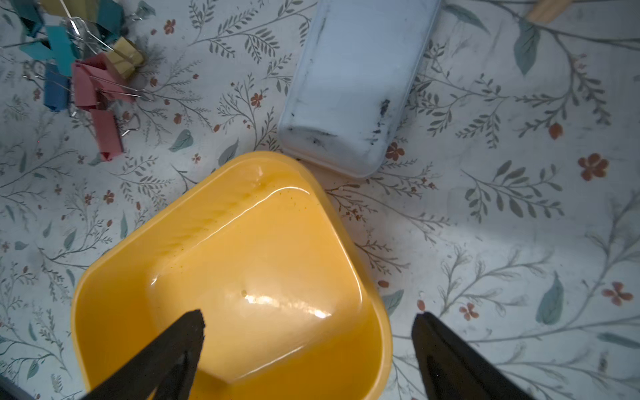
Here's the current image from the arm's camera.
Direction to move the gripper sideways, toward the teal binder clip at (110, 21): left.
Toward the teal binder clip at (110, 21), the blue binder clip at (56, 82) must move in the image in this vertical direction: up.
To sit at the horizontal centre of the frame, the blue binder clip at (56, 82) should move right.
